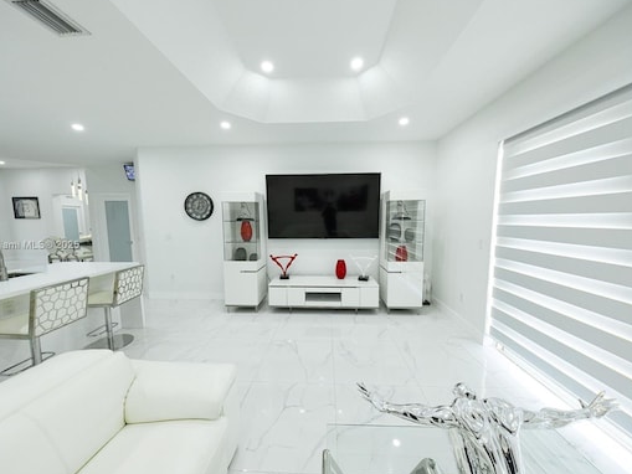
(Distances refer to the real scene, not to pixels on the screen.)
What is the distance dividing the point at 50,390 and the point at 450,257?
3.88 metres

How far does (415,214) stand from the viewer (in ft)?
12.1

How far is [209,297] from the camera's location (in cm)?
433

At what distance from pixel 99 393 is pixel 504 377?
2.92 metres

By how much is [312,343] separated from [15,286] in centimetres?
251

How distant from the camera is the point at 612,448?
1.45m

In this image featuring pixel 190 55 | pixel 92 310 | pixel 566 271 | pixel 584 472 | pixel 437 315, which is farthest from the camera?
pixel 437 315

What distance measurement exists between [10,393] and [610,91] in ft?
11.3

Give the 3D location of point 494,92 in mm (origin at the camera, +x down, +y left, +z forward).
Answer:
(-1400, -1752, 2466)

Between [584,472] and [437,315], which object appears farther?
[437,315]

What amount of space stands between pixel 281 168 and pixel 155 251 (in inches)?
103

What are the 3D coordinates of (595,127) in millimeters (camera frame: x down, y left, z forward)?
(-739, -1903, 1700)

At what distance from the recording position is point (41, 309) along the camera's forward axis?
1.76 metres

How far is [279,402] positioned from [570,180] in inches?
108

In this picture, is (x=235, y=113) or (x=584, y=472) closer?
(x=584, y=472)

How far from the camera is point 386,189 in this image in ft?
13.2

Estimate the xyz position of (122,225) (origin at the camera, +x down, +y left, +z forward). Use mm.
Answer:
(-228, 4163, 5410)

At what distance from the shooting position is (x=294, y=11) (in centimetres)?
209

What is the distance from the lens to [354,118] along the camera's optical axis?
313 centimetres

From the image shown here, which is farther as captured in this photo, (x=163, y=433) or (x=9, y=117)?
(x=9, y=117)

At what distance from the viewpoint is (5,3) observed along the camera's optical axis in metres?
1.53

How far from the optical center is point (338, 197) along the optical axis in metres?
3.90

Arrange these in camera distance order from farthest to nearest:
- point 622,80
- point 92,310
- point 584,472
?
point 92,310
point 622,80
point 584,472
